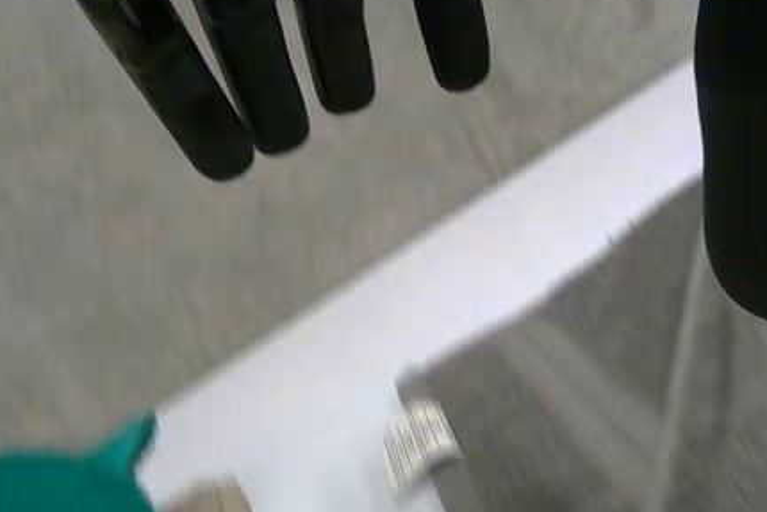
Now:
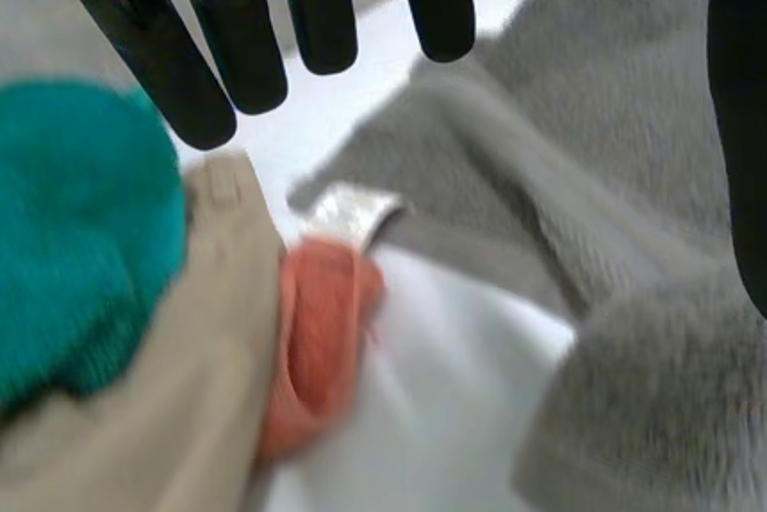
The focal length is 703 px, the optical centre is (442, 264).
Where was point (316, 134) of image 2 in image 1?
[307, 429]
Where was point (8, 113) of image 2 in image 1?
out of view
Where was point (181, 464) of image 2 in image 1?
out of view
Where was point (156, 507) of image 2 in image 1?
out of view
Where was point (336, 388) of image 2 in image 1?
out of view
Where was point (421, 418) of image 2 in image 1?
out of view
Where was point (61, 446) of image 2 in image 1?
out of view
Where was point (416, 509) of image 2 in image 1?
out of view
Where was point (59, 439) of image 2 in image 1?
out of view
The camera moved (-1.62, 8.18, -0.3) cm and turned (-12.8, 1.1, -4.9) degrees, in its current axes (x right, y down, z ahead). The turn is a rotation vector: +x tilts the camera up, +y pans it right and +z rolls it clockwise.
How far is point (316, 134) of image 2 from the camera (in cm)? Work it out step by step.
Same point in image 1: (307, 429)
Lens distortion: small
Corrected for the turn = (307, 429) rotated by (12.8, -1.1, 4.9) degrees = (290, 257)
Shift in y = 257 - 134 = 123 px
Pixels from centre = 257 - 264 = -7 px
Depth = (focal length * move down - pixels from centre * move ahead) / shift = (703 * 8.18 - (-7) * (-0.3)) / 123 = (5750.54 - 2.1) / 123 = 5748.44 / 123 = 46.7 cm
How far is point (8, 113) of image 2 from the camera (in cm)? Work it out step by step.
Same point in image 1: out of view, so can't triangulate
Estimated depth: about 30.2 cm
